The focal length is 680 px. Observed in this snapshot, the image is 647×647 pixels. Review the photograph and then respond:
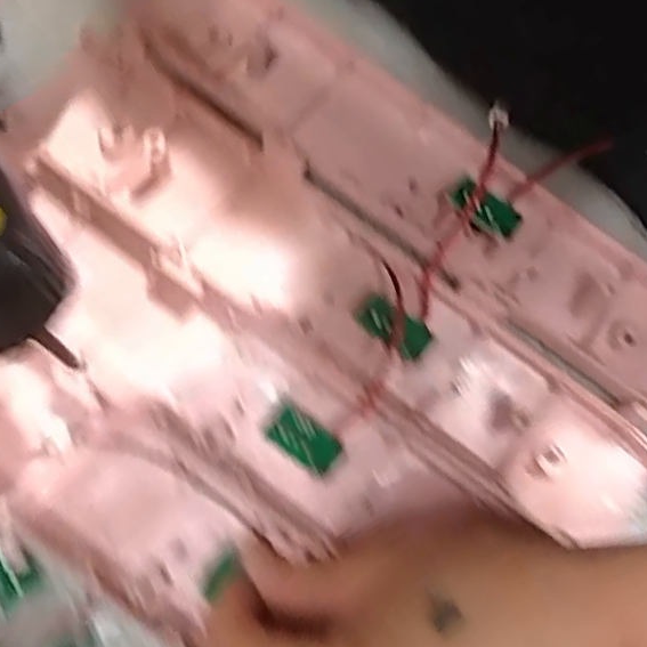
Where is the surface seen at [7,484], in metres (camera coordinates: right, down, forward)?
(-0.110, 0.055, 0.259)

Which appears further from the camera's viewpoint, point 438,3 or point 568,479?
point 438,3

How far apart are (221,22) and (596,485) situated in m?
0.238

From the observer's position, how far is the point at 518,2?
29.9cm

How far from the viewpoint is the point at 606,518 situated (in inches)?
10.04

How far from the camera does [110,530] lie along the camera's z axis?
256 millimetres

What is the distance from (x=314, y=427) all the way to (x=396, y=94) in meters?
0.139

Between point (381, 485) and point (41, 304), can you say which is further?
point (381, 485)

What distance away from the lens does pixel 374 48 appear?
0.282 metres

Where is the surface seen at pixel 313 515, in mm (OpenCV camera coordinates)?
(-2, 66, 254)

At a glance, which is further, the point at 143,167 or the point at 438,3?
the point at 438,3

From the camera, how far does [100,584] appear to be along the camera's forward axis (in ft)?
0.808

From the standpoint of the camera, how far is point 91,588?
247 millimetres

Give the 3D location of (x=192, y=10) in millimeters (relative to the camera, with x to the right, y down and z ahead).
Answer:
(-54, -131, 277)

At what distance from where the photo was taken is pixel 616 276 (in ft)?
0.887

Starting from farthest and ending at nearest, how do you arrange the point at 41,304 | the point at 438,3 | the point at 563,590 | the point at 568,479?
the point at 438,3
the point at 568,479
the point at 563,590
the point at 41,304

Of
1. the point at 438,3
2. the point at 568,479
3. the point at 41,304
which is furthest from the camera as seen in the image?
the point at 438,3

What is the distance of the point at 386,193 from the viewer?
0.889 feet

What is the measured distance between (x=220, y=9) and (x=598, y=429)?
230 millimetres

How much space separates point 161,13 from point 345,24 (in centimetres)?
7.6

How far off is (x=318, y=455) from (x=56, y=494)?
95mm

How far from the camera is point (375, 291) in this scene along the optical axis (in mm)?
262

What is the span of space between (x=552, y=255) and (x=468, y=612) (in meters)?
0.146
